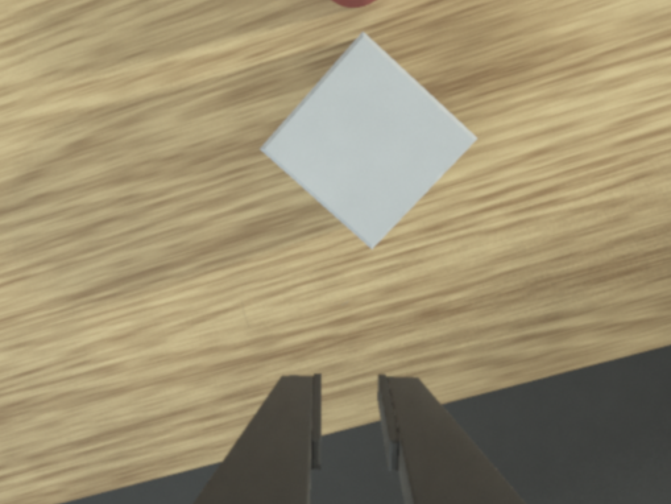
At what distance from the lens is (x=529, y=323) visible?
0.979 ft

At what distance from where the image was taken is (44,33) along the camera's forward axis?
0.915 ft

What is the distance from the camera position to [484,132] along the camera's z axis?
281mm

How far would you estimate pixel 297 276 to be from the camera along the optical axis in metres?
0.30

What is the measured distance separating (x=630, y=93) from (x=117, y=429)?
0.800 ft

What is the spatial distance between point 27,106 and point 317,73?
0.11 meters

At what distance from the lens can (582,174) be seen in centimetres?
28.3

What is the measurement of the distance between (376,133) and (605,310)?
0.413 feet

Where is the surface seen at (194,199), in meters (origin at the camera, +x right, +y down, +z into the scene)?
(-0.055, -0.020, 0.292)

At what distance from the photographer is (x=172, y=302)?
0.30m

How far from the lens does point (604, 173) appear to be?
0.28 metres

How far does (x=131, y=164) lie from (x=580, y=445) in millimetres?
213

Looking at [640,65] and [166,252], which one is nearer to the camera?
[640,65]

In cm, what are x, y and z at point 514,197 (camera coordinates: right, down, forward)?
(6.8, -2.1, 28.6)

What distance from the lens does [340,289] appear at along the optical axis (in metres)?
0.30
